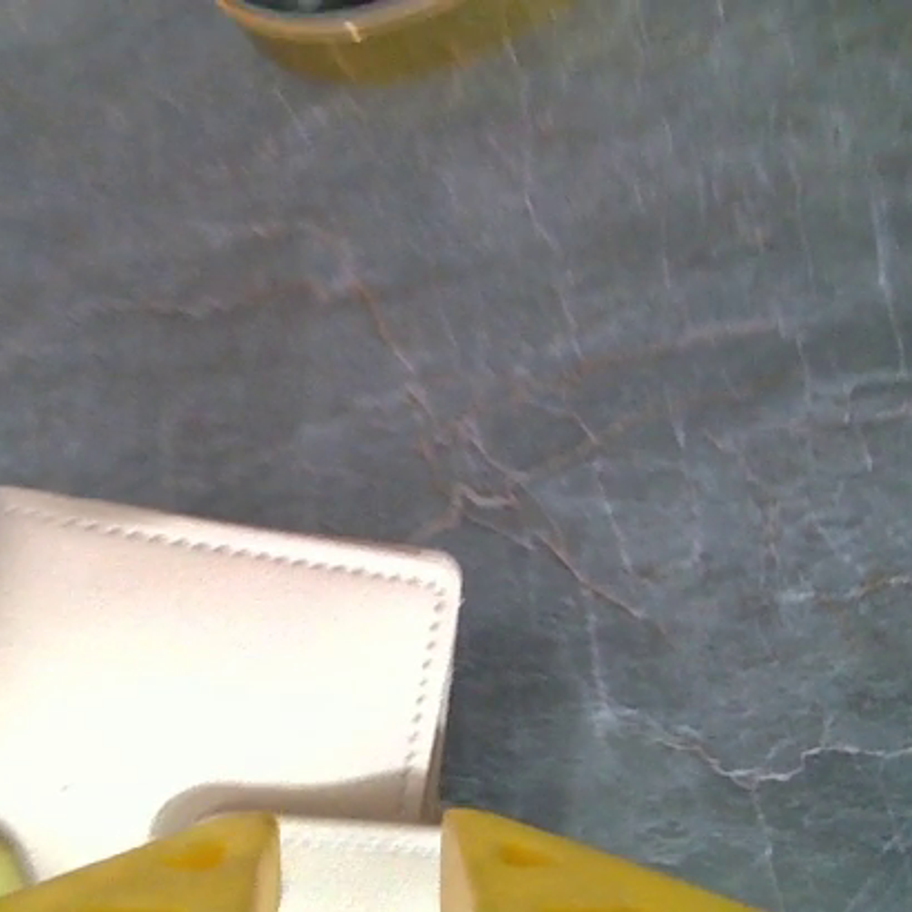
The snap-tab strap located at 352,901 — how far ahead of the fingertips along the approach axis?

2.0 cm

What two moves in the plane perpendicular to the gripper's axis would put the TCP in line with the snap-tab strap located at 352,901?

left: 0.2 cm and down: 3.1 cm

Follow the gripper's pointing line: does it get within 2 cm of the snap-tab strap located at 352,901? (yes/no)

no

